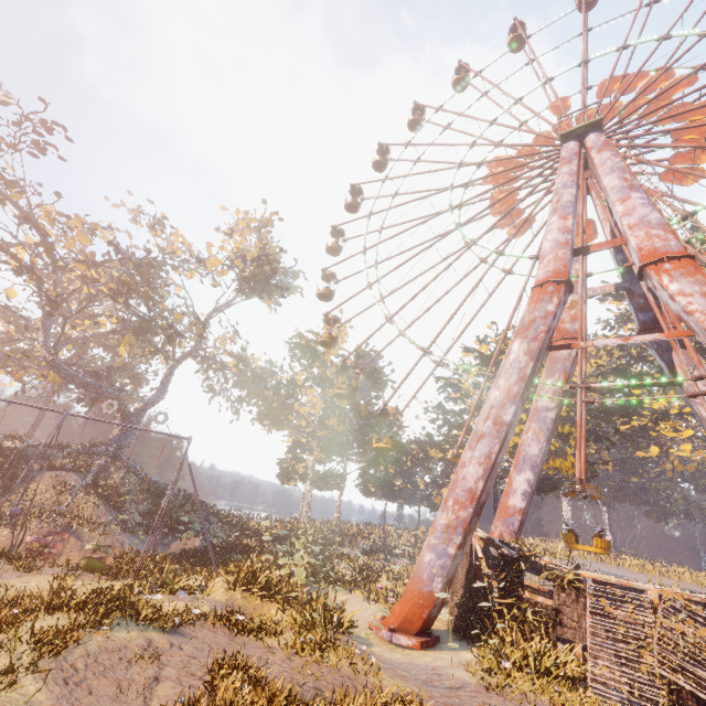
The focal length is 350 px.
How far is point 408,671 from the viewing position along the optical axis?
32.9ft

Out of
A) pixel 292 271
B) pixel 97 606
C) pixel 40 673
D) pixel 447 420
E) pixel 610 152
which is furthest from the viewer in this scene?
pixel 292 271

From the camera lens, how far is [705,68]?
22.3m

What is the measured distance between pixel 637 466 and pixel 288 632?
234 feet

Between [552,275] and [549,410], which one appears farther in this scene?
[549,410]

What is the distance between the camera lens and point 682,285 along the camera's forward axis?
45.1 ft

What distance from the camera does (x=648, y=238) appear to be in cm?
1550

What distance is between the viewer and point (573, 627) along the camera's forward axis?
12.5 metres

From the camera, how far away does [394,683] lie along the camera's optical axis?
8930 millimetres

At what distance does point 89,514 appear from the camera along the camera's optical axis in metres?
21.2

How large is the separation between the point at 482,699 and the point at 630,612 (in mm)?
6281

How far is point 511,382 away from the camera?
15.5m

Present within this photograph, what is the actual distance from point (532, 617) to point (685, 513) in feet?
220

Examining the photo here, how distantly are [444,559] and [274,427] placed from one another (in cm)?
4075

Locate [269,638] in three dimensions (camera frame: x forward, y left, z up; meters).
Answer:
(10.09, 2.38, -8.15)

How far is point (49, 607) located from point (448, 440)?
25.6 metres

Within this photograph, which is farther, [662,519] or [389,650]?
[662,519]

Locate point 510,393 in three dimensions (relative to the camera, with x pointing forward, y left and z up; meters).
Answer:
(15.30, -6.82, -1.75)

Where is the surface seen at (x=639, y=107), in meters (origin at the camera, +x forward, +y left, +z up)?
(21.44, -17.38, 14.91)

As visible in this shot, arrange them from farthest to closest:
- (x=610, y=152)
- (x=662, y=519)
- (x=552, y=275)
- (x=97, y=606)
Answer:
(x=662, y=519)
(x=610, y=152)
(x=552, y=275)
(x=97, y=606)

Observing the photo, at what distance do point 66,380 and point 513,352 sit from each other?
3252cm

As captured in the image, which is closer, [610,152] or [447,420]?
[610,152]

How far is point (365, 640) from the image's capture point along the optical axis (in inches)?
489
